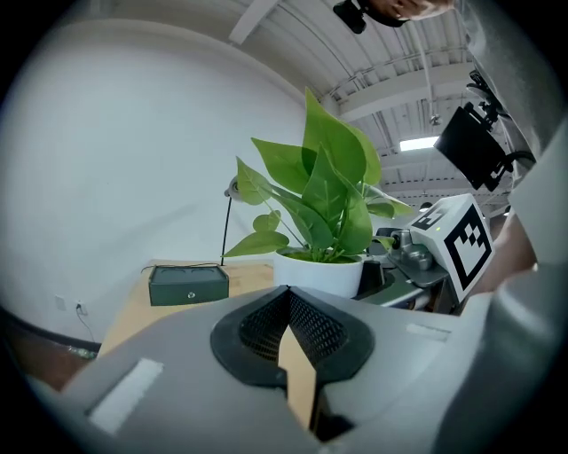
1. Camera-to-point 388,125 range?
I'd estimate 1643 mm.
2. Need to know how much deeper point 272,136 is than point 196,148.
374 mm farther.
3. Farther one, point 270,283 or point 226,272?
point 270,283
